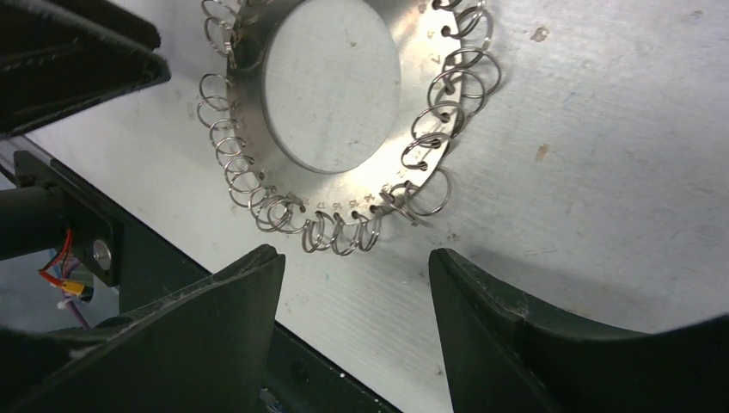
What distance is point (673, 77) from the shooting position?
0.119 meters

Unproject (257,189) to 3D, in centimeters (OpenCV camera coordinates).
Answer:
(-6.4, -1.0, 22.9)

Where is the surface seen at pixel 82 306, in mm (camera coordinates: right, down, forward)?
(-306, 111, 405)

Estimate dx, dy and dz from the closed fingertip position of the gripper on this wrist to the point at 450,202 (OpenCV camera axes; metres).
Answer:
(0.043, -0.020, 0.017)

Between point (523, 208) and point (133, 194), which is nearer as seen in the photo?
point (523, 208)

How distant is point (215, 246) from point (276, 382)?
10.4 cm

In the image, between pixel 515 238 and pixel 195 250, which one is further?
pixel 195 250

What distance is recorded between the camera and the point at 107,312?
0.380 meters

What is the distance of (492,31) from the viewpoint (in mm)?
144

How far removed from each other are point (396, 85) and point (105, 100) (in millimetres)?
138

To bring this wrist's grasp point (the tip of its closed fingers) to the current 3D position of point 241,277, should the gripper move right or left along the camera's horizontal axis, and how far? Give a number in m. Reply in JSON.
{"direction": "left", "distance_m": 0.030}

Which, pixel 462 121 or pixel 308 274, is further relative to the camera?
pixel 308 274

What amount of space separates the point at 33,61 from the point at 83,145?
0.217 m

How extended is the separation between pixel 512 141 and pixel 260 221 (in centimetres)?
15.4

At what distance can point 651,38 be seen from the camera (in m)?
0.120

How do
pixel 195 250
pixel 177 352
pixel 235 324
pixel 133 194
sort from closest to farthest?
1. pixel 177 352
2. pixel 235 324
3. pixel 195 250
4. pixel 133 194

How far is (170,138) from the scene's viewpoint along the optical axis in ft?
0.871

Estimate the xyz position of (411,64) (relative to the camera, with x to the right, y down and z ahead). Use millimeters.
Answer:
(22, -62, 163)

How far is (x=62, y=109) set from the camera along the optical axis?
0.165 meters

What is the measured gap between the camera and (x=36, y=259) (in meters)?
0.454

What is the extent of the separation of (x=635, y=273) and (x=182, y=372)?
0.149m

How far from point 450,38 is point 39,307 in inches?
23.45

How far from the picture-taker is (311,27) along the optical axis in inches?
7.31

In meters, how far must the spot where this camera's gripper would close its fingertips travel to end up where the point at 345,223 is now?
0.051

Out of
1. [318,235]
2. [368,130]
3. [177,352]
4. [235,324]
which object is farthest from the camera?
[318,235]

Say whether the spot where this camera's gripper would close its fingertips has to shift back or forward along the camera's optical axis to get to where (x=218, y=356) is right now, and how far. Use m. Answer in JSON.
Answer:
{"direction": "back", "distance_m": 0.067}

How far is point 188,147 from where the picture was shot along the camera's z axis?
0.256 metres
